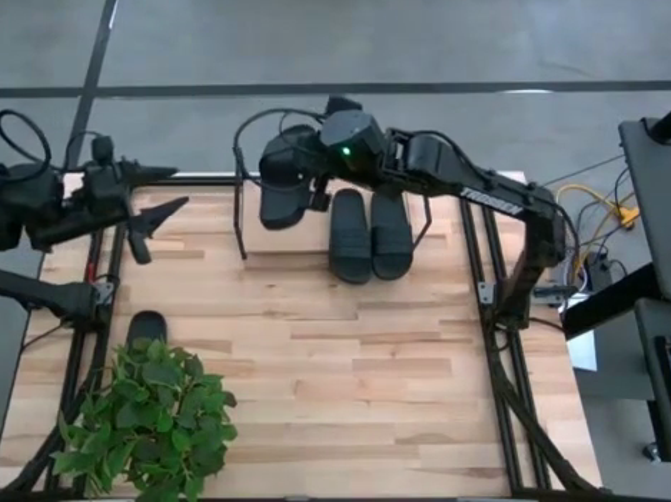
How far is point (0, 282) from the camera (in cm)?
81.2
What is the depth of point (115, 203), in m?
0.585
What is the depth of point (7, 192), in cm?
52.2
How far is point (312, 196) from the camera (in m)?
0.726
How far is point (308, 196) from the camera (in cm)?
72.6
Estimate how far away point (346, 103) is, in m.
0.696
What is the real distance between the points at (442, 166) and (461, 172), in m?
0.031
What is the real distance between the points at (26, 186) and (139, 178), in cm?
16.0
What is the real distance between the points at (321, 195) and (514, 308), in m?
0.466
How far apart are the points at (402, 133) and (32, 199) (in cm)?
47.5
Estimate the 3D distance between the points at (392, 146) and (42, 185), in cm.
44.0
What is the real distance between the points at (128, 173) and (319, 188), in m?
0.295
